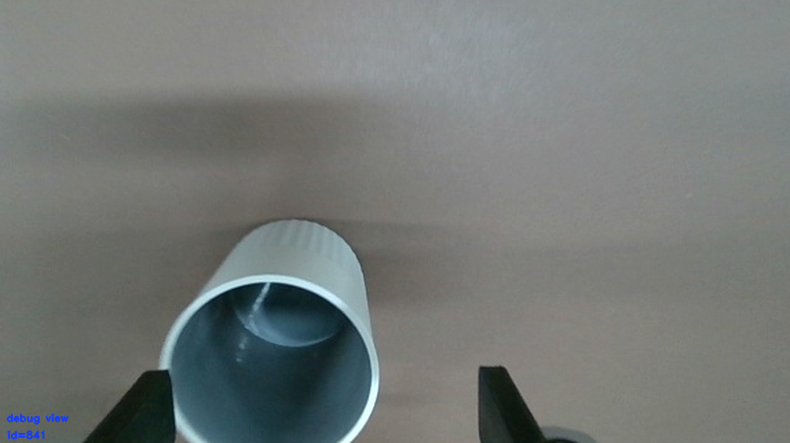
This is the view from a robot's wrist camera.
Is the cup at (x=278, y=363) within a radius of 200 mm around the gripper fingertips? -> Yes.
